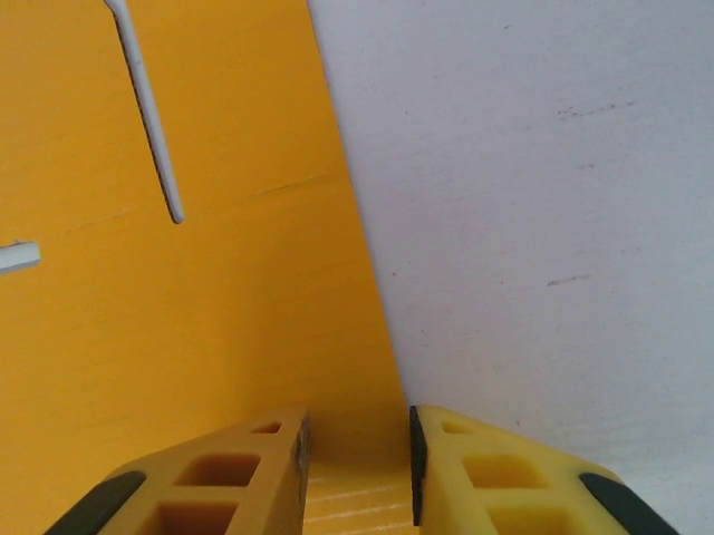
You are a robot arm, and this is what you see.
the surface at 601,38 depth (from camera): 0.080 m
distance from camera to the surface at 654,23: 0.079 m
depth to the surface at 182,251: 0.090 m
